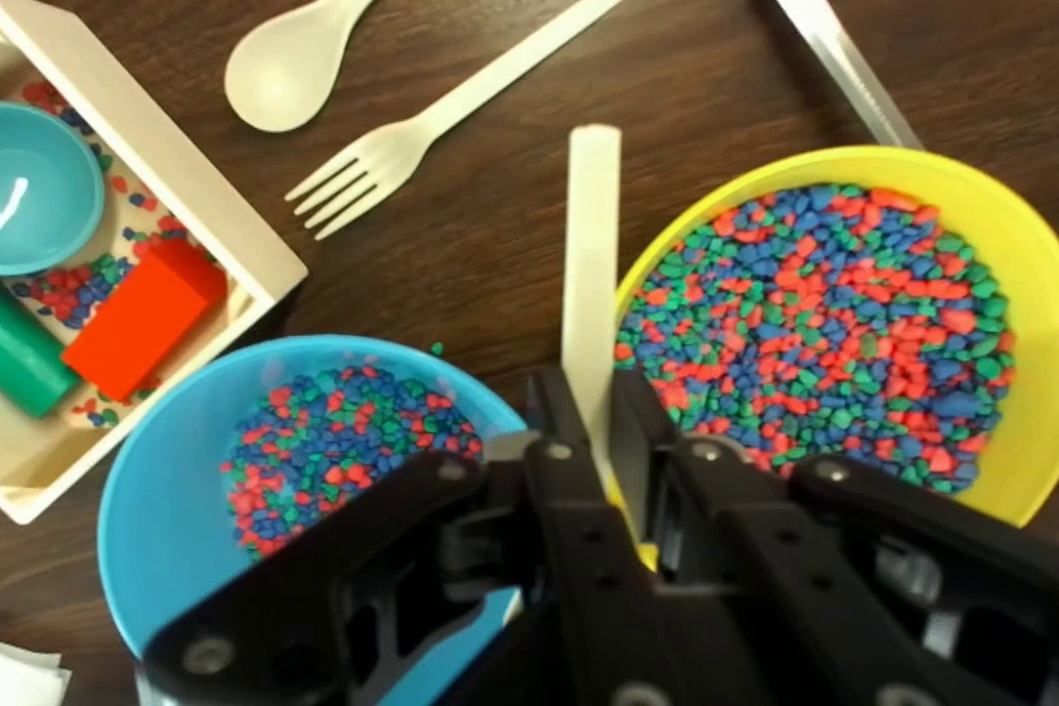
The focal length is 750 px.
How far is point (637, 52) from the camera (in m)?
0.29
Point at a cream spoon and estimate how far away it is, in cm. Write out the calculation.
Location: (594, 235)
Edge pixels: (562, 316), (615, 315)
Apparent span = sqrt((615 - 562)**2 + (316 - 315)**2) = 53 px
Physical span ~ 1.2 cm
Distance = focal length * physical span / apparent span = 750 * 1.2 / 53 = 17.0 cm
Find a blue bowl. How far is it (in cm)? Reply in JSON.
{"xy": [163, 500], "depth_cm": 29.8}
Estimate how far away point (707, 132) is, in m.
0.30
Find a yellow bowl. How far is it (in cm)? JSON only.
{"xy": [1054, 317], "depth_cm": 25.7}
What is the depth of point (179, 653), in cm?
8.3
